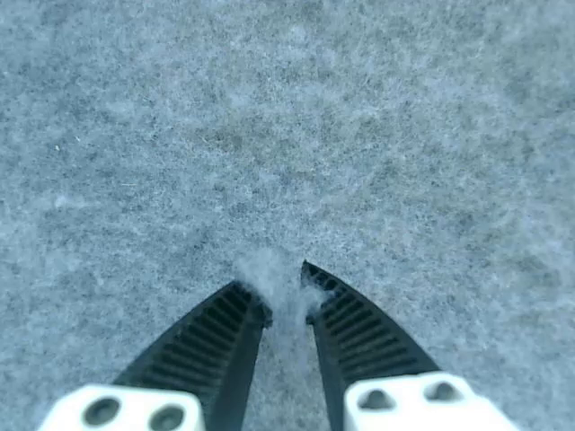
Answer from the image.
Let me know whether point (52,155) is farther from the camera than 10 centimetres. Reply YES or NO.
YES.
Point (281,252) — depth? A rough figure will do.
13 centimetres.
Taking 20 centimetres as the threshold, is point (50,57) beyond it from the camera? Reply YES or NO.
NO.
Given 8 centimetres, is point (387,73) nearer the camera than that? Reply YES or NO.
NO.
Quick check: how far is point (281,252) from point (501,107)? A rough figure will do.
9 centimetres.
